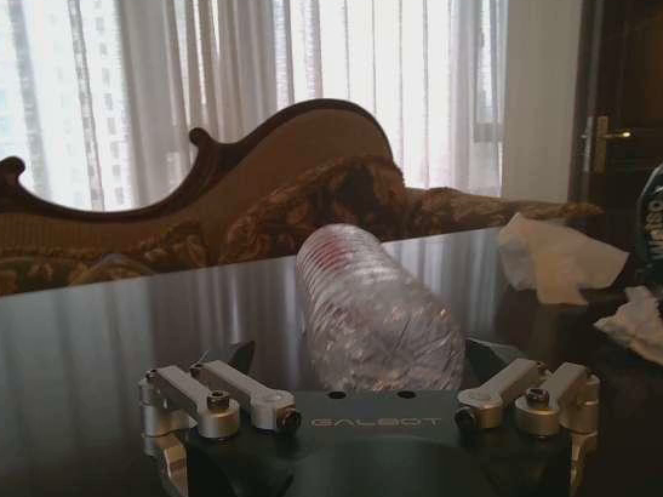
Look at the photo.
which one is more distant the tissue seen at (559, 258) or the surface at (594, 186)
(A) the tissue seen at (559, 258) (B) the surface at (594, 186)
Answer:
B
I want to know how far the surface at (531, 116) is from the camera.
(A) 1.13 m (B) 2.29 m
Answer:
B
depth of the surface at (35, 66)
(A) 1.85 m (B) 3.11 m
Answer:
A
Does the camera see the surface at (416, 146) from a shorter distance than the surface at (535, 118)?
(A) No (B) Yes
Answer:
A
Give me the depth of the surface at (644, 125).
(A) 3.51 m (B) 2.07 m
Answer:
B
